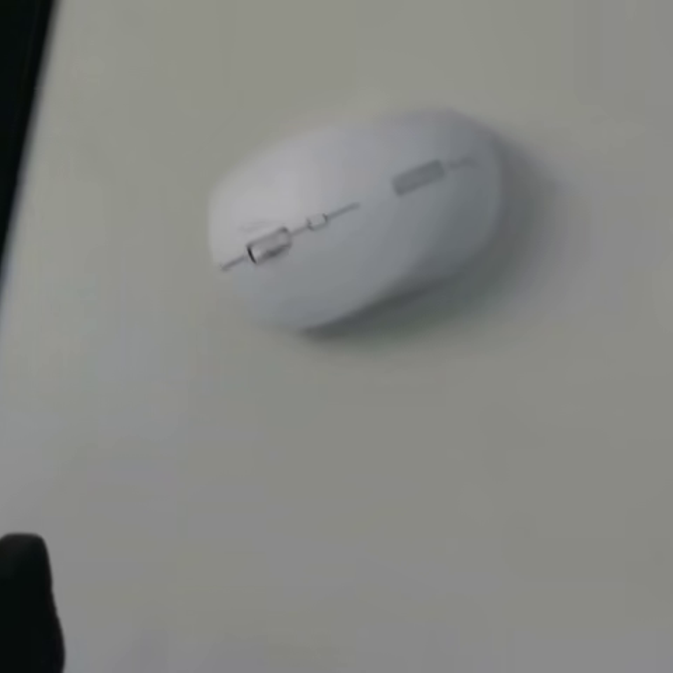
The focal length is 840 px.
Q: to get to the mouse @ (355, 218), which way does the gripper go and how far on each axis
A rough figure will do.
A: left by 0 cm, up by 1 cm, forward by 17 cm
